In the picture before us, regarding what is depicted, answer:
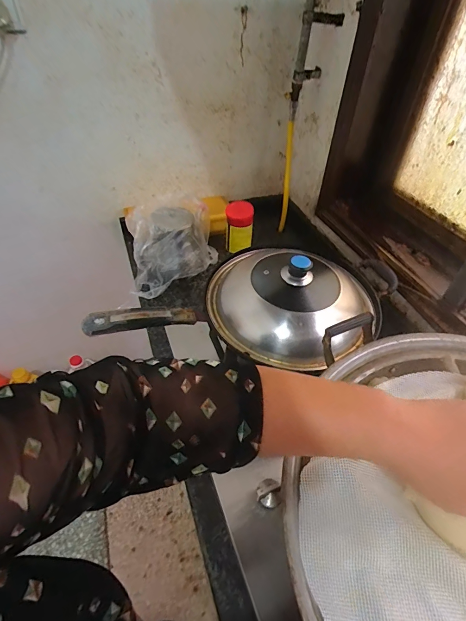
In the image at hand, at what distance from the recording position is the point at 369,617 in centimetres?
25.4

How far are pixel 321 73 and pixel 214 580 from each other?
1.097 m

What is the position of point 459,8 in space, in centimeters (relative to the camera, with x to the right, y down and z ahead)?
(42.5, -56.8, 64.2)

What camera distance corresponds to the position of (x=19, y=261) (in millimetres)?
1092

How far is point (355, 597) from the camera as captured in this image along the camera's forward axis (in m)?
0.262

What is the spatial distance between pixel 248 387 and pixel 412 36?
0.871 m

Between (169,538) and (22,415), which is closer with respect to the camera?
(22,415)

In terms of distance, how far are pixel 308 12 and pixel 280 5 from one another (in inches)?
6.51

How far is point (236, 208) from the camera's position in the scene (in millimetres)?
917

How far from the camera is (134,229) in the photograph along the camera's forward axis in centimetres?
78.8

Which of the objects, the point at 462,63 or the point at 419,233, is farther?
the point at 419,233

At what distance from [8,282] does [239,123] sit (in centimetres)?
89.7

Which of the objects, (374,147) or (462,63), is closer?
(462,63)

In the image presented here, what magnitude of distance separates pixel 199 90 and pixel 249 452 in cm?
92.6

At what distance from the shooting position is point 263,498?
506mm

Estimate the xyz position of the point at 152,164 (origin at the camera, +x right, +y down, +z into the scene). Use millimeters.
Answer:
(-229, -412, 966)

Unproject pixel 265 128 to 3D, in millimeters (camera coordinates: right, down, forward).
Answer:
(96, -542, 1016)

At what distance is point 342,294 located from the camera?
1.945 feet

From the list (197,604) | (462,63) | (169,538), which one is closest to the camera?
(462,63)

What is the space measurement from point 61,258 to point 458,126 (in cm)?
112.8

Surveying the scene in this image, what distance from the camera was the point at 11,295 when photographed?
117.5cm

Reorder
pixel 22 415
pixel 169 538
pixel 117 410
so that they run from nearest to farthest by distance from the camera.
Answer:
pixel 22 415
pixel 117 410
pixel 169 538

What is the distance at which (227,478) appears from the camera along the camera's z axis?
2.356ft
